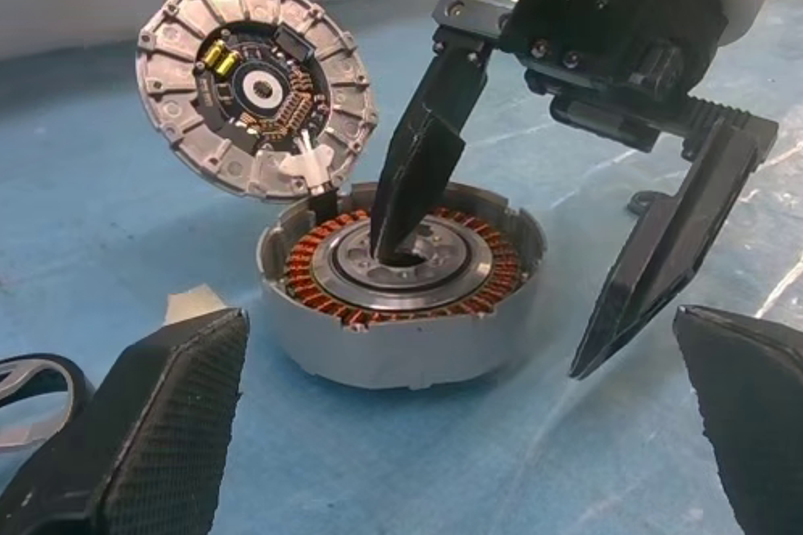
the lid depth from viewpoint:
22.9 cm
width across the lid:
8.5 cm
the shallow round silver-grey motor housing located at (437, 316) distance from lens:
18.3 cm
